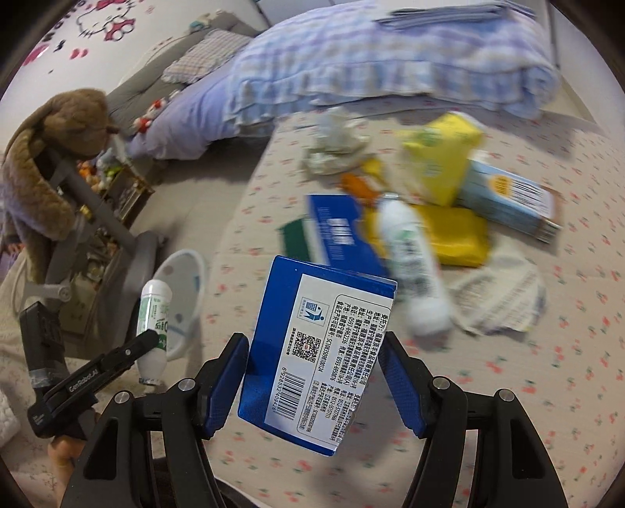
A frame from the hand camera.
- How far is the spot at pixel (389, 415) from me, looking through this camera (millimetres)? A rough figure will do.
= 169
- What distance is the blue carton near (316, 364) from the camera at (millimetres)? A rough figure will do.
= 92
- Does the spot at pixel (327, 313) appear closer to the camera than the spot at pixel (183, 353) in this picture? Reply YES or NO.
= YES.
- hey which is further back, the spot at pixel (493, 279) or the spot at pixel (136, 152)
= spot at pixel (136, 152)
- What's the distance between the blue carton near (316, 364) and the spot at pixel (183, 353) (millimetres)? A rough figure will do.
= 277
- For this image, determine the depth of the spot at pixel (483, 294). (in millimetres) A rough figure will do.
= 177
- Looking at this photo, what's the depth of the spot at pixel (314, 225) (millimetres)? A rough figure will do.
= 195
